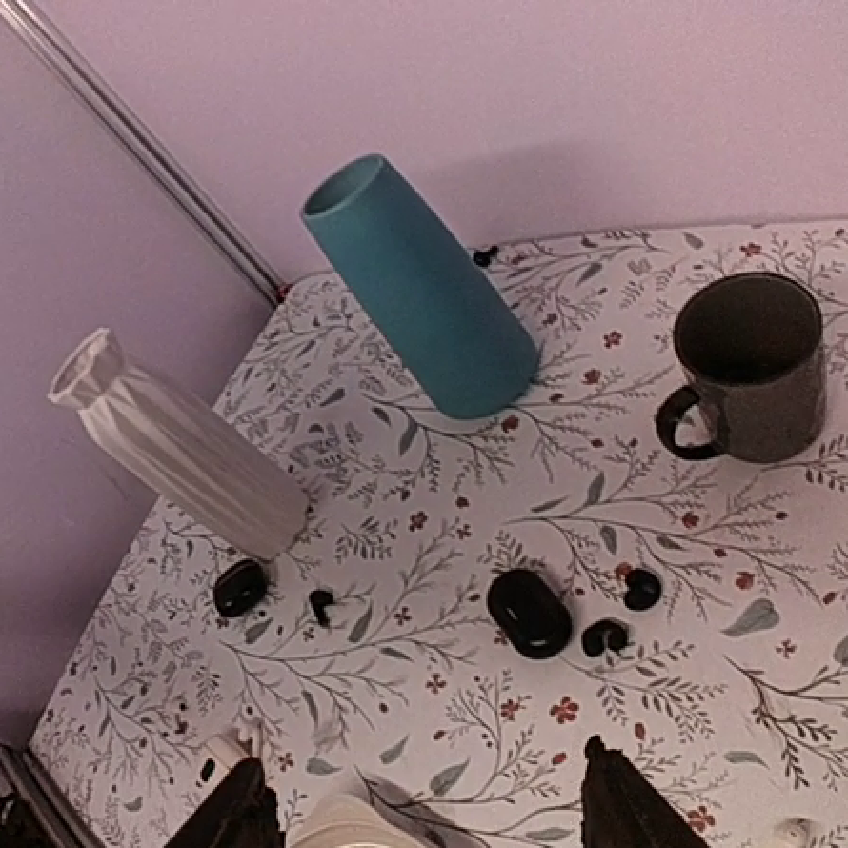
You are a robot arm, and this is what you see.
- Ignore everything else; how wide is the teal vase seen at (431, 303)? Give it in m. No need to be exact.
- 0.08 meters
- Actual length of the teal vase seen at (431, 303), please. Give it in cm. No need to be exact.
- 22 centimeters
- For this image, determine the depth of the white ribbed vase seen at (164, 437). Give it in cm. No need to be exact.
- 46 centimeters
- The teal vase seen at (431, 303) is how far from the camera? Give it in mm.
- 446 millimeters
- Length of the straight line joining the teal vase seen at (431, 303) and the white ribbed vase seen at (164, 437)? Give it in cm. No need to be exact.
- 22 centimeters
